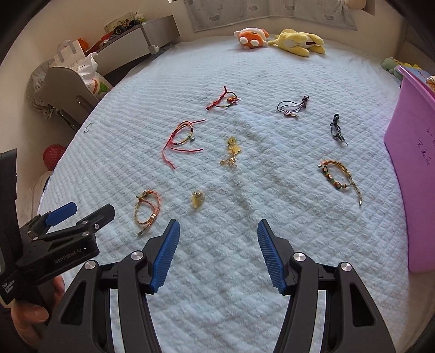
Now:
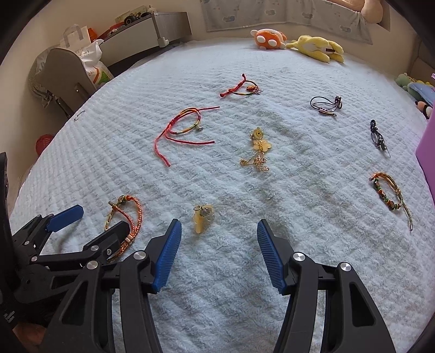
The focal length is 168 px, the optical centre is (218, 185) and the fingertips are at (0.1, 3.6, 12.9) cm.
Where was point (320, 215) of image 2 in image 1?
[271, 193]
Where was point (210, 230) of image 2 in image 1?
[202, 206]
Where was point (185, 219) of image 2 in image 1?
[188, 201]
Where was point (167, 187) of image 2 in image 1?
[175, 182]
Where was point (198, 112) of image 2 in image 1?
[190, 125]
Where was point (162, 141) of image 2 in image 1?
[167, 150]
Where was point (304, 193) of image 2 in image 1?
[260, 180]
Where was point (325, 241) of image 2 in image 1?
[274, 210]
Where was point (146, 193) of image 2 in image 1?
[161, 188]
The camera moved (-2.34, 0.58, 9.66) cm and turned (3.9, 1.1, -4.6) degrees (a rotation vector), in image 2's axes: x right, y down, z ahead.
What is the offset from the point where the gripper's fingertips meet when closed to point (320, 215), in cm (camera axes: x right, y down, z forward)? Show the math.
Same point in image 1: (271, 193)
Lens distortion: too large to triangulate
Estimated depth ≈ 12.6 cm
Right of the camera ≈ 9.0 cm
Down from the camera ≈ 2.7 cm
Offset = (right, down, depth) − fingertips = (9.0, 2.7, 12.6) − (0.1, 3.6, 12.9) = (8.9, -0.9, -0.3) cm
If I closed now, would that point be between the fingertips? no
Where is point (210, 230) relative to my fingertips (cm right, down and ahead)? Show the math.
Same point in image 1: (202, 206)
Lens distortion: small
Without the rotation = (202, 206) rotated by (-3.9, -1.1, 4.6) degrees = (196, 216)
Shift in x = 196 − 210 = -14 px
Pixels from centre = 196 − 218 = -22 px
Depth = (focal length × move right − pixels from centre × move ahead) ÷ shift = (168 × (-2.34) − (-22) × 9.66) ÷ (-14) = (-393.12 − (-212.52)) ÷ (-14) = -180.6 ÷ (-14) = 12.9 cm
Right of the camera = (x − centre x) × depth ÷ focal length = (210 − 218) × 12.9 ÷ 168 = -0.6 cm
Down from the camera = (y − centre y) × depth ÷ focal length = (230 − 185) × 12.9 ÷ 168 = 3.5 cm
Offset = (right, down, depth) − fingertips = (-0.6, 3.5, 12.9) − (0.1, 3.6, 12.9) = (-0.7, -0.1, 0.0) cm
If I closed now, would that point be between the fingertips? yes
